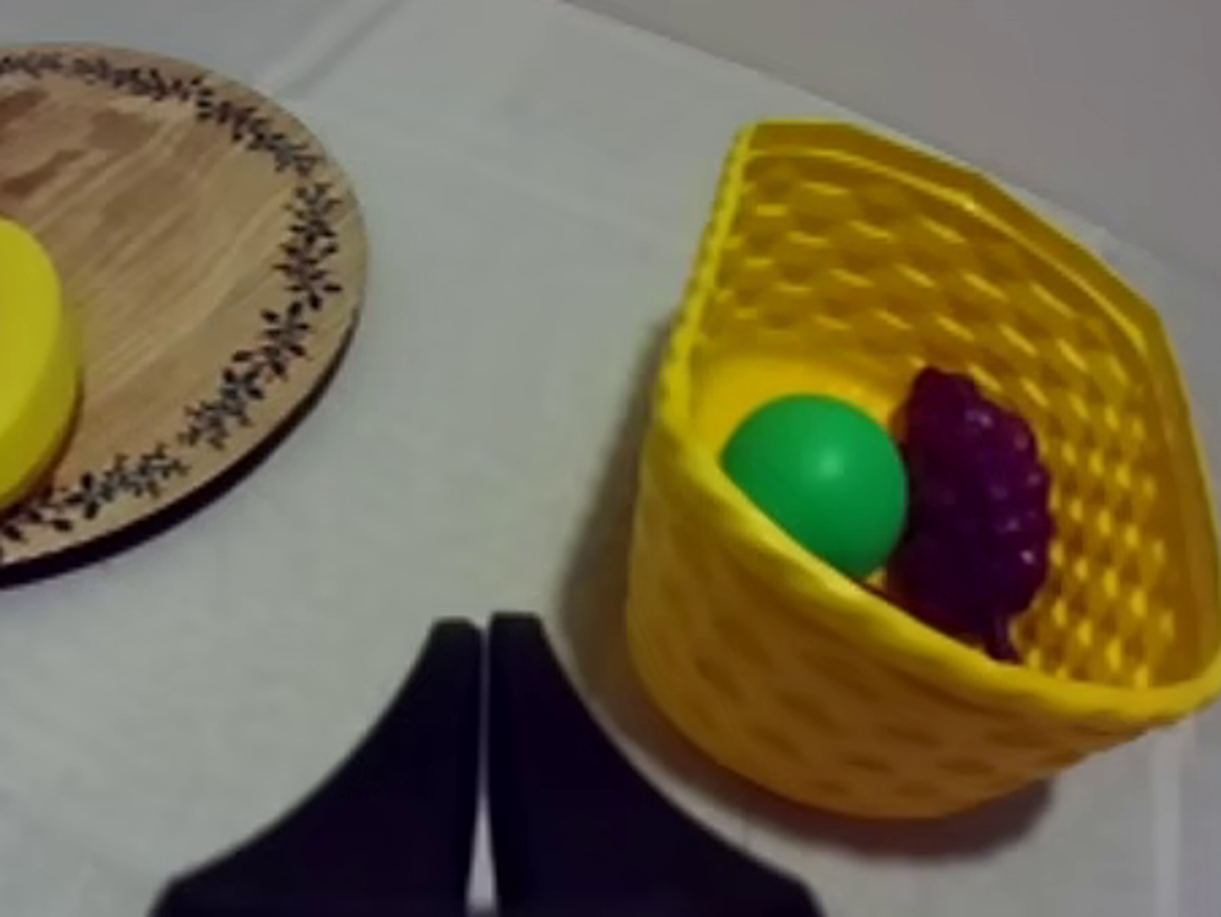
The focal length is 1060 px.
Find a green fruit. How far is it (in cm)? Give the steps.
Pixel: (809, 457)
Edges: (761, 408), (894, 541)
Span in the image = √((894 - 761)² + (541 - 408)²) = 188 px
Actual span ≈ 5.8 cm
Distance from the camera = focal length × actual span / span in the image = 1060 × 5.8 / 188 = 32.7 cm
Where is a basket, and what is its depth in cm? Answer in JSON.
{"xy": [880, 269], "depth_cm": 38.3}
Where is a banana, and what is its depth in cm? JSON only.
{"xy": [6, 421], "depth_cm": 27.0}
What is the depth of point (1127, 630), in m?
0.28
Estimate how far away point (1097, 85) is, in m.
0.54
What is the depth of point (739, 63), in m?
0.60
